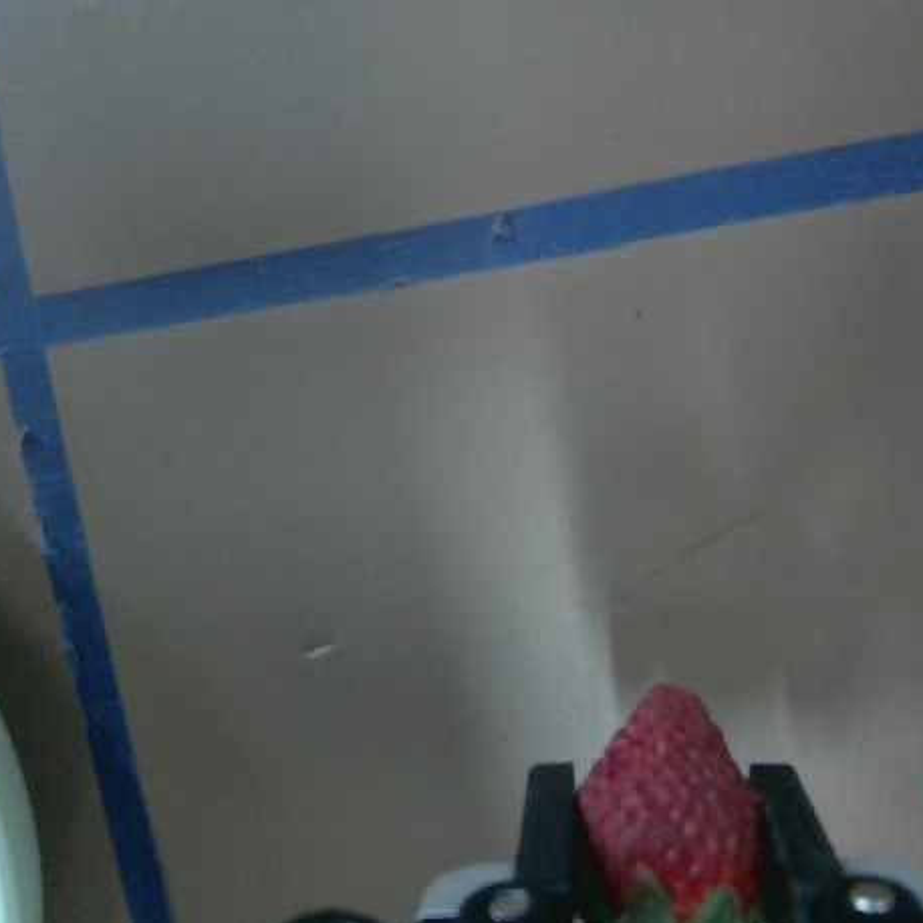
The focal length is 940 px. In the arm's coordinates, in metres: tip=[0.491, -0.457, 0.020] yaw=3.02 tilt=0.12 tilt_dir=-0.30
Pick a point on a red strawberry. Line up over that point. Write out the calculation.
Red strawberry: pixel (670, 811)
Going straight down, the gripper lands at: (662, 823)
Error right in the image ≈ 0.003 m
Error up in the image ≈ 0.011 m
Image right, in the arm's axes = (cos(yaw), sin(yaw)) = (cos(3.02), sin(3.02)) = (-0.993, 0.121)
Image up, in the arm's axes = (-sin(yaw), cos(yaw)) = (-0.121, -0.993)
Move = error right * image right + error up * image up = 0.003 * (-0.993, 0.121) + 0.011 * (-0.121, -0.993) = (-0.004, -0.011) m
Target = tip + move = (0.491, -0.457) + (-0.004, -0.011) = (0.487, -0.468) m
Length of the move = sqrt((-0.004)^2 + (-0.011)^2) = 0.012 m
Lined up already (within 0.02 m)? 0.012 < 0.02, so yes
